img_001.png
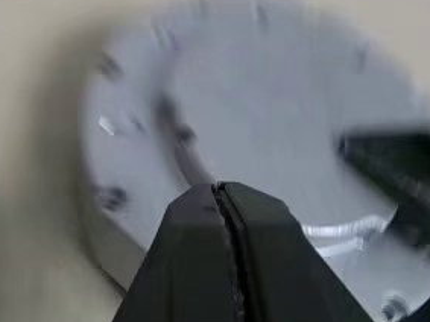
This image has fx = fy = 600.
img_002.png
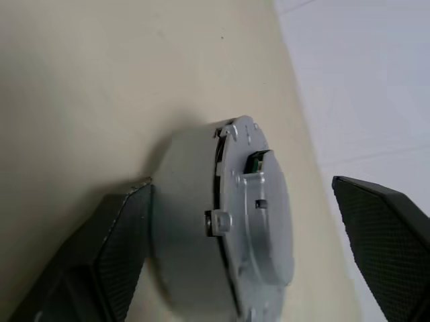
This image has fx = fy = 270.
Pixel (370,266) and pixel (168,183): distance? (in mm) Approx. 69 millimetres.
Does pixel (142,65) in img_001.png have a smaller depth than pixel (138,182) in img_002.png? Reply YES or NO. NO.
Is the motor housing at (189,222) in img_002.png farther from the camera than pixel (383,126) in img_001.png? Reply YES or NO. NO.
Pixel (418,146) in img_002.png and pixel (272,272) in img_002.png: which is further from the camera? Pixel (418,146) in img_002.png.
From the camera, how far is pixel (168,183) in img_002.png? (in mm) Approx. 96 millimetres.
